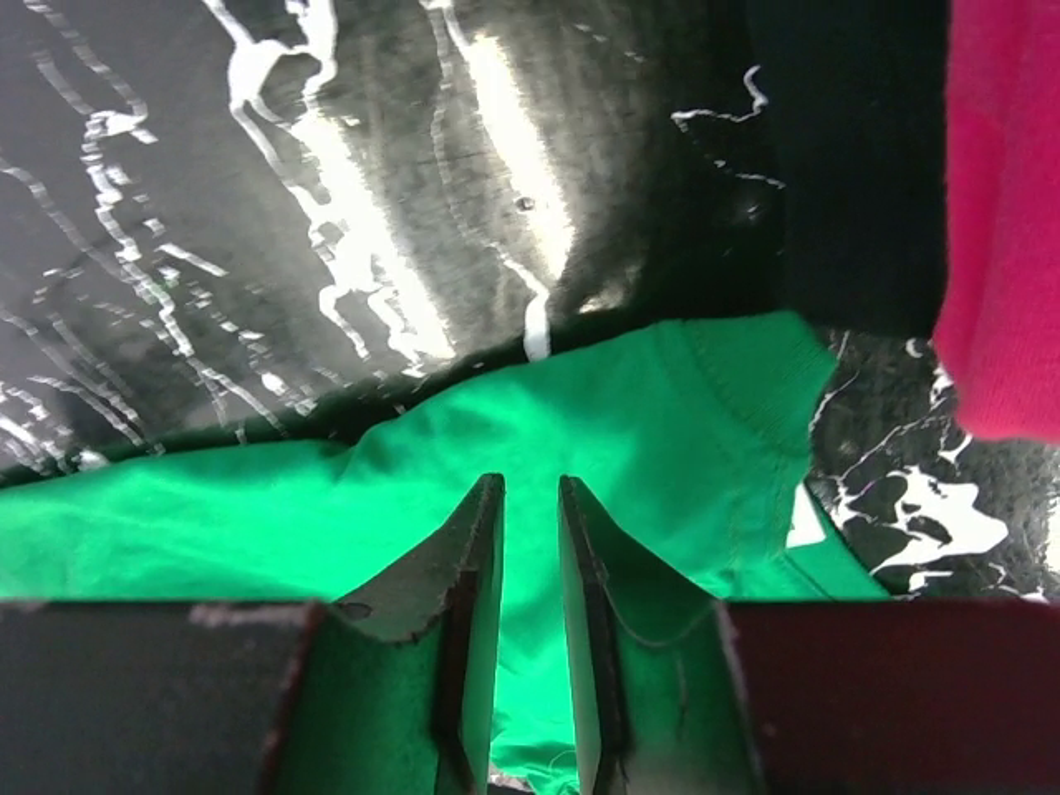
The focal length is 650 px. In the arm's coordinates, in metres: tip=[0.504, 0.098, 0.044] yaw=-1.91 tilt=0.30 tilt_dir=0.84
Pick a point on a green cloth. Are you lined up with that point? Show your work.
Green cloth: pixel (679, 418)
Where the gripper would land: (549, 432)
Error right in the picture ~ 0.030 m
Error up in the picture ~ 0.018 m
Picture right, in the arm's axes = (cos(yaw), sin(yaw)) = (cos(-1.91), sin(-1.91)) = (-0.333, -0.943)
Picture up, in the arm's axes = (-sin(yaw), cos(yaw)) = (0.943, -0.333)
Move = error right * picture right + error up * picture up = 0.030 * (-0.333, -0.943) + 0.018 * (0.943, -0.333) = (0.007, -0.034) m
Goal = tip + move = (0.504, 0.098) + (0.007, -0.034) = (0.511, 0.064) m
Distance to move = sqrt(0.007**2 + (-0.034)**2) = 0.035 m
Lined up (within 0.02 m)? 0.035 >= 0.02, so no
